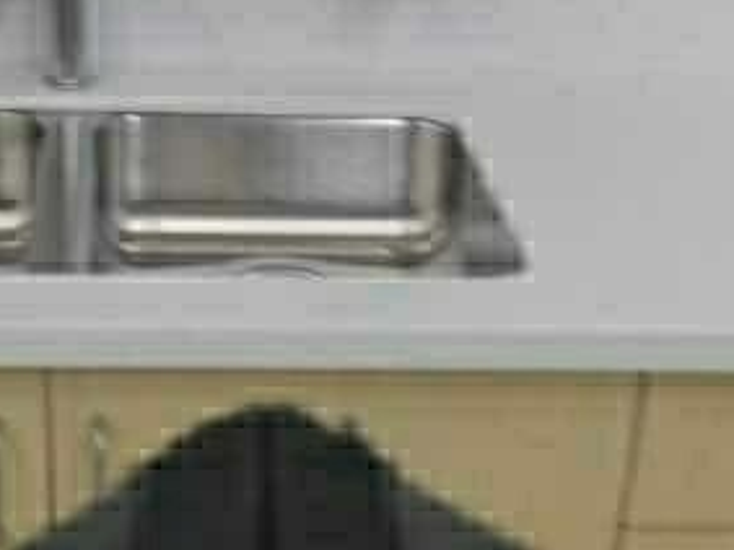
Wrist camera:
How far from the camera would you say pixel (587,348) is?
1: 119 cm
2: 228 cm
1
How far from the camera would you say pixel (143,374) is?
1: 272 cm
2: 179 cm
3: 118 cm
4: 78 cm
3
How far from the camera would you say pixel (465,338) is?
1: 223 cm
2: 117 cm
2
How far from the camera would you say pixel (60,102) is?
1: 154 cm
2: 33 cm
3: 72 cm
4: 331 cm
1
How far from the camera would you say pixel (509,107) is?
1: 160 cm
2: 290 cm
3: 88 cm
1
How far from the camera would you say pixel (540,9) is?
1: 166 cm
2: 79 cm
1
distance pixel (60,102) and pixel (143,374)
1: 44 cm
2: 84 cm
1
From where this photo was taken, how far away is pixel (167,258)?
1: 100 cm
2: 155 cm
2
